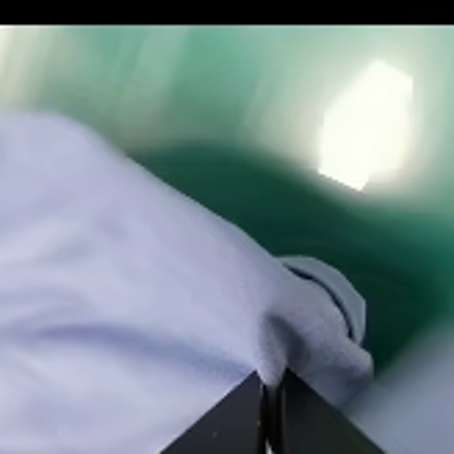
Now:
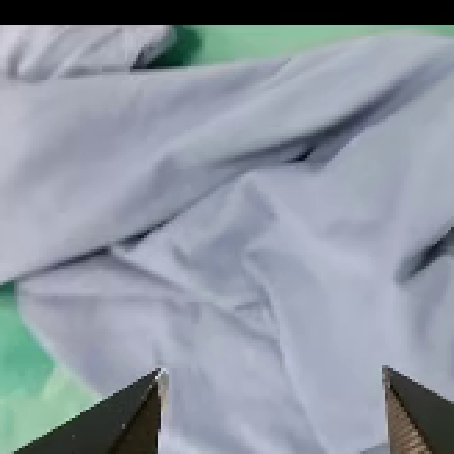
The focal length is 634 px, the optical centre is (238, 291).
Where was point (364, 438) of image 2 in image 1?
out of view
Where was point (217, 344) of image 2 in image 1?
out of view
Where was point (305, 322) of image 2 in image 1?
out of view
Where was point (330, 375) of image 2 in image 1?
out of view
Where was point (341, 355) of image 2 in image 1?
out of view
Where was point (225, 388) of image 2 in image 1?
out of view
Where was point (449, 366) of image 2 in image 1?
out of view
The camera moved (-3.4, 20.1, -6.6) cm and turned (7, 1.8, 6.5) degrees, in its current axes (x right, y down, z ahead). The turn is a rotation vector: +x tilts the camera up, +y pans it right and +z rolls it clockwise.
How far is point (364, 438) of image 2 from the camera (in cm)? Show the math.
Same point in image 1: out of view, so can't triangulate
Depth ~ 38.1 cm
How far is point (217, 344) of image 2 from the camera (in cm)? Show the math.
Same point in image 1: out of view, so can't triangulate
Depth ~ 41.6 cm
